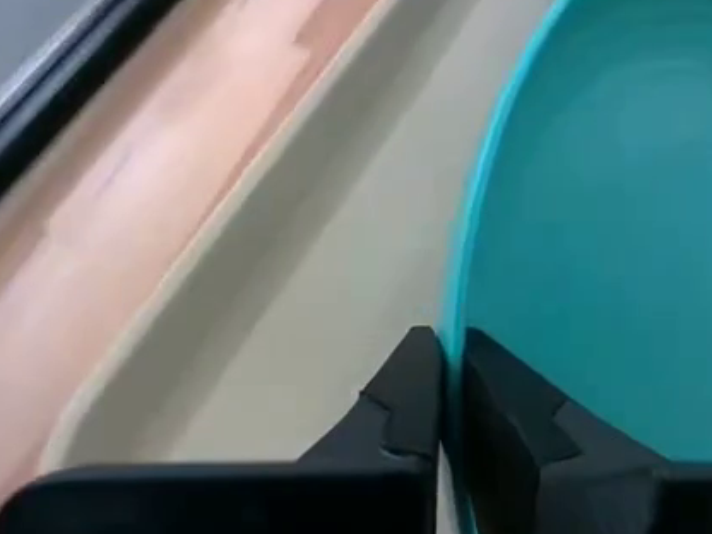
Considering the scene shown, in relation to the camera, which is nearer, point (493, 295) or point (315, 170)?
point (493, 295)

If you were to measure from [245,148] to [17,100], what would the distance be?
10.9cm

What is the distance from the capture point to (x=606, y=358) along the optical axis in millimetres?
132

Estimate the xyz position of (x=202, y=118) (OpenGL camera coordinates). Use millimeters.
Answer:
(-76, 74, -285)

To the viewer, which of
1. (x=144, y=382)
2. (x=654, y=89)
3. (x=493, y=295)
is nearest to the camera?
(x=493, y=295)

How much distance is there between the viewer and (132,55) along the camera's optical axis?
0.301 metres

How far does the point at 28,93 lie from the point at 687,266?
0.970 ft

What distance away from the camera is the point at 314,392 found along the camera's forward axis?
232 millimetres

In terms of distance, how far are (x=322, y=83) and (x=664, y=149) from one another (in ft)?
0.539

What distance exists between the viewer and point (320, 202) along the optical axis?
0.262 metres

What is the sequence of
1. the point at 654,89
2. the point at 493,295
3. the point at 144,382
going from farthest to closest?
1. the point at 144,382
2. the point at 654,89
3. the point at 493,295

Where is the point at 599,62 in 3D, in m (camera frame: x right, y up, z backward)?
(0.060, 0.051, -0.131)

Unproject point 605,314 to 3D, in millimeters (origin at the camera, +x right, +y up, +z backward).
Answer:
(62, -12, -133)

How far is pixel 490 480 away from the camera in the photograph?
0.251 feet

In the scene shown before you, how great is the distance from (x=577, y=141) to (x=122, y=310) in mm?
207

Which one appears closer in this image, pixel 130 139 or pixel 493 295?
pixel 493 295

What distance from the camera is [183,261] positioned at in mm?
261

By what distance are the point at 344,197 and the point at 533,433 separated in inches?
8.12

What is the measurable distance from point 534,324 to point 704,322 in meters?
0.057

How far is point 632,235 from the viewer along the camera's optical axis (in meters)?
0.137

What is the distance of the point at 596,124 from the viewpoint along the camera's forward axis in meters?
0.132

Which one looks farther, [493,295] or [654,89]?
[654,89]

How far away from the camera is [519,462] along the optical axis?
0.209 ft
